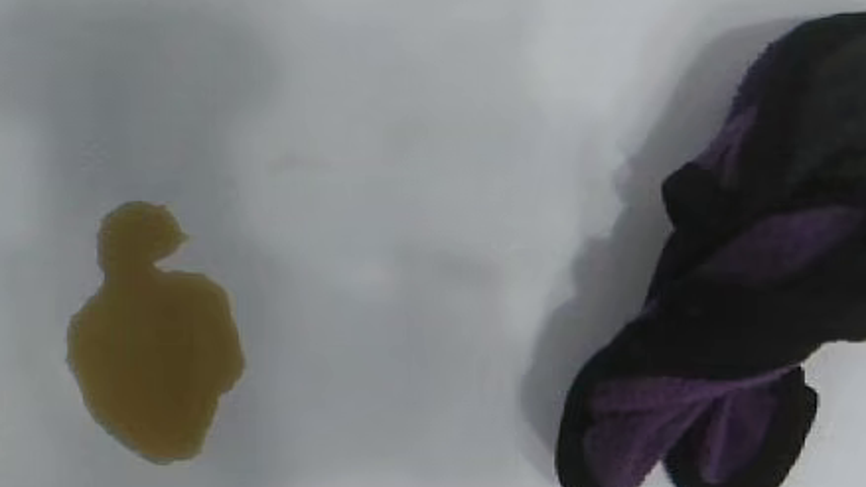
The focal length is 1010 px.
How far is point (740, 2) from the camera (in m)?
0.28
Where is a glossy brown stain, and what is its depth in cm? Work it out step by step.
Position in the image: (154, 357)
Edges: (82, 310), (244, 362)
Apparent span = sqrt((244 - 82)**2 + (362 - 310)**2) = 170 px
Actual span ~ 5.7 cm
Distance = focal length * actual span / apparent span = 1010 * 5.7 / 170 = 33.9 cm
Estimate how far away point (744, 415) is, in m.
0.26
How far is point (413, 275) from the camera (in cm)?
30.2
